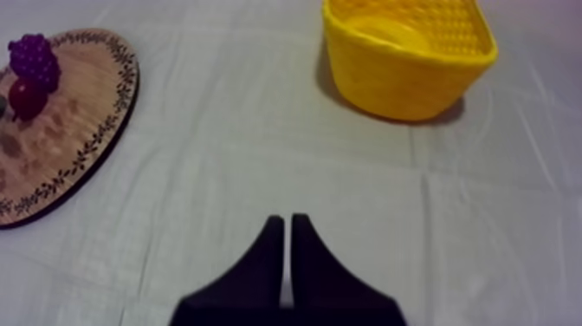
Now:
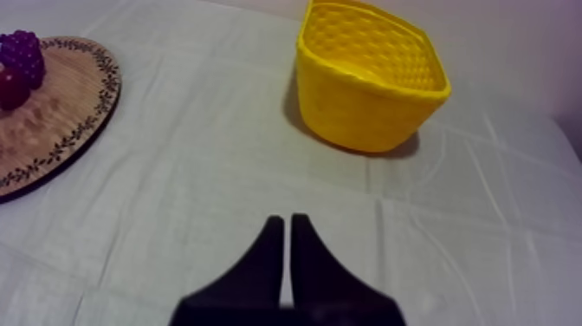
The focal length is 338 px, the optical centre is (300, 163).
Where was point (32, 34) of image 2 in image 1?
[40, 36]
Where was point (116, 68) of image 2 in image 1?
[132, 57]
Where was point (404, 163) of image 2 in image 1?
[450, 129]
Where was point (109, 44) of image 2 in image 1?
[123, 30]
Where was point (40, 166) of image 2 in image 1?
[65, 178]
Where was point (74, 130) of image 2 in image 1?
[95, 133]
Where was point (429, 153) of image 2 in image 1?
[475, 116]
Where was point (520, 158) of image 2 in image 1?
[569, 114]
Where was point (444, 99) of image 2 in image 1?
[491, 63]
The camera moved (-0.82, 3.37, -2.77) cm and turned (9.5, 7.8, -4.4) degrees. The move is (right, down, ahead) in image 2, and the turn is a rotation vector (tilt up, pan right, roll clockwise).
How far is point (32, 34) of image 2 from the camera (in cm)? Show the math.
In image 1: (40, 36)
Lens distortion: too large to triangulate
Depth by eye ≈ 33.1 cm
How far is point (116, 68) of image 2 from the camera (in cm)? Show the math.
In image 1: (132, 57)
Lens distortion: too large to triangulate
Depth by eye ≈ 37.1 cm
